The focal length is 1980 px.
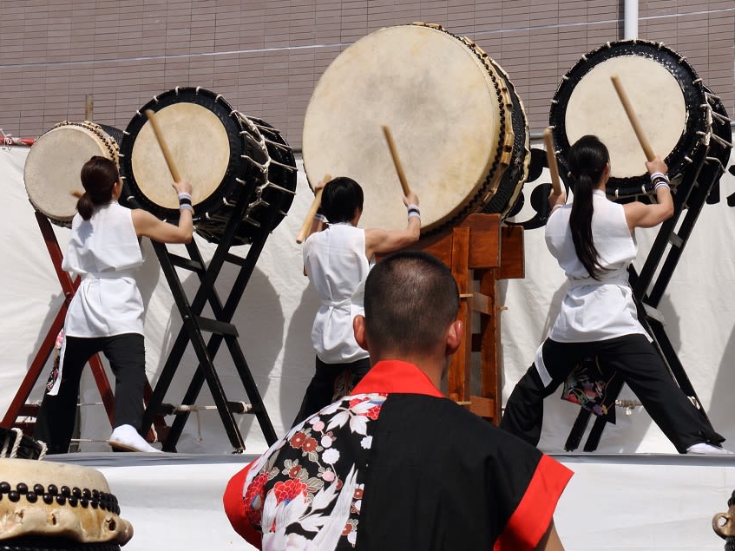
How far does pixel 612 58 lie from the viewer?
648cm

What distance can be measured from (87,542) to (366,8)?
666 centimetres

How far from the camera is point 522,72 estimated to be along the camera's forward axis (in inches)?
347

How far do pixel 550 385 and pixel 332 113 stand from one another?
1638 millimetres

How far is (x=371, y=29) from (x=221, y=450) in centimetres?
238

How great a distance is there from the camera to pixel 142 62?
9.81 metres

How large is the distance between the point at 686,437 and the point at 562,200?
1120mm

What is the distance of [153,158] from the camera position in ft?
23.5

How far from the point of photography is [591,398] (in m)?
5.66

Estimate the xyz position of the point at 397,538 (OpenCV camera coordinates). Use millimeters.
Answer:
(33, 292, 2201)

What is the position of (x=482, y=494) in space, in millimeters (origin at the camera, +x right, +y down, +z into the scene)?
(128, 244, 2218)

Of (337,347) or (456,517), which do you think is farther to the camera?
(337,347)

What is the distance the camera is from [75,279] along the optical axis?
8137 mm

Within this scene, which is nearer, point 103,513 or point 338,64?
point 103,513

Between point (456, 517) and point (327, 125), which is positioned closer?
point (456, 517)

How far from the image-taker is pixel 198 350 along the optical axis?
6.83 metres

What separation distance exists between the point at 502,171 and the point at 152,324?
217 cm

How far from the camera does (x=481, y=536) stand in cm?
220

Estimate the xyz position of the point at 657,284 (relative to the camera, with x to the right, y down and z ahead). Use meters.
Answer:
(0.97, 0.03, 6.62)

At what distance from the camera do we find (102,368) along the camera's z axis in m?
7.84

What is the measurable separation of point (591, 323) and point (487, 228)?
952 millimetres

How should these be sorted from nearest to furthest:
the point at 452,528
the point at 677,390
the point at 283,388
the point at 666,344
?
the point at 452,528 → the point at 677,390 → the point at 666,344 → the point at 283,388

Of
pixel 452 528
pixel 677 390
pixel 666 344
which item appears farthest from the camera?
pixel 666 344
